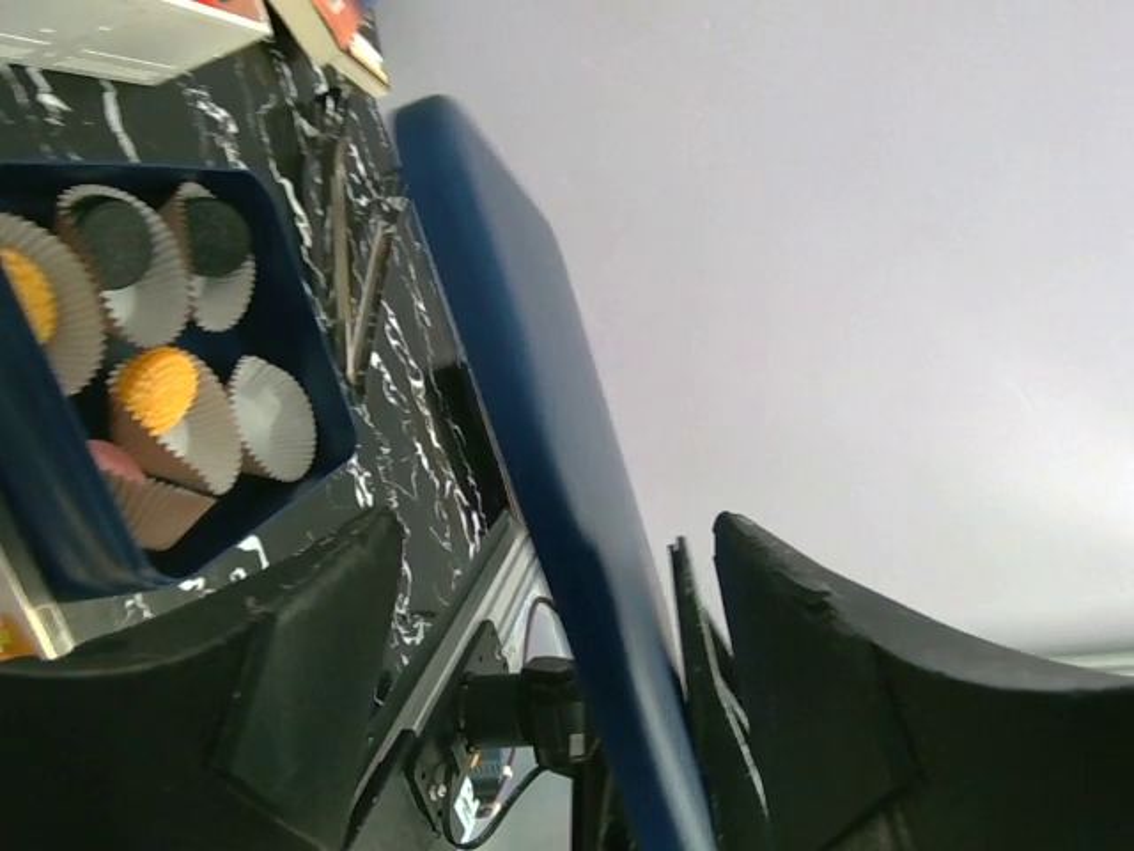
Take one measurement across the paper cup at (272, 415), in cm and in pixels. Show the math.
Physical size ≈ 7.6 cm
Endpoints: (262, 361), (286, 481)
Apparent size = √((286 − 262)² + (481 − 361)²) = 122 px
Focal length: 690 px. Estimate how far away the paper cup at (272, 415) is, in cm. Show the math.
Depth = focal length × physical size / apparent size = 690 × 7.6 / 122 = 43.0 cm
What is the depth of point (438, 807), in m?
0.55
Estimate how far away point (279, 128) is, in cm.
52.7
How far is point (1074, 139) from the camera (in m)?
0.64
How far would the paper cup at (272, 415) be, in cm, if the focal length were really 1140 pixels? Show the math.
Depth = focal length × physical size / apparent size = 1140 × 7.6 / 122 = 71.0 cm
